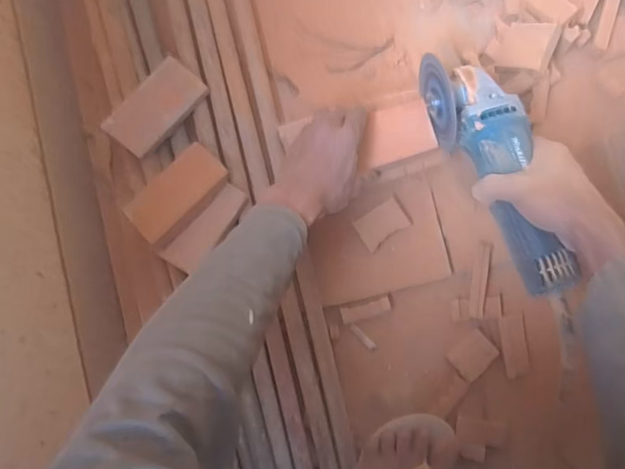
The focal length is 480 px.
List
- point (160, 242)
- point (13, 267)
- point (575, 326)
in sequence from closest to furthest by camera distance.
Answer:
point (575, 326) → point (13, 267) → point (160, 242)

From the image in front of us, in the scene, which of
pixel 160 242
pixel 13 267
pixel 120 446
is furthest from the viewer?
pixel 160 242

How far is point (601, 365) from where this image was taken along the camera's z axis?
35.2 centimetres

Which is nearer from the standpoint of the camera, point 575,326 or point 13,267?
point 575,326

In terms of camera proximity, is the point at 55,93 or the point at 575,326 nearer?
the point at 575,326

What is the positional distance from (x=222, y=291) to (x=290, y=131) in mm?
277

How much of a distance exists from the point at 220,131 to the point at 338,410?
1.210 ft

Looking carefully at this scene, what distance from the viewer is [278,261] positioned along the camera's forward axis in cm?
40.8

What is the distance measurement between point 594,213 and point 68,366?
0.541 m

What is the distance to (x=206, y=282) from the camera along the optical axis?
0.372 metres

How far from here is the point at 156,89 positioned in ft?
1.952

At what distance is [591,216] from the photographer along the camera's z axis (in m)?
0.381

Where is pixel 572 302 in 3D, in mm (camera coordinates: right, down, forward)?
(249, 65, 431)

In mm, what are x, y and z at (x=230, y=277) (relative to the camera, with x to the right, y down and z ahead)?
(-59, 32, 372)

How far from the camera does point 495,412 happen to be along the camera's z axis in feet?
1.924

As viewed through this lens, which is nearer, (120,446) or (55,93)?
(120,446)

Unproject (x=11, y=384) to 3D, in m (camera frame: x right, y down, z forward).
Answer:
(-0.259, 0.131, 0.469)

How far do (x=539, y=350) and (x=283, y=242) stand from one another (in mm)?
375

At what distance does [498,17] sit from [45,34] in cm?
56.3

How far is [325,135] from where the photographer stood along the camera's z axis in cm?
48.1

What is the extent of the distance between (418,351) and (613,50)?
18.13 inches

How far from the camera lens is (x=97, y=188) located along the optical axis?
0.659m

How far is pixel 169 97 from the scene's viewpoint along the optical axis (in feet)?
1.961
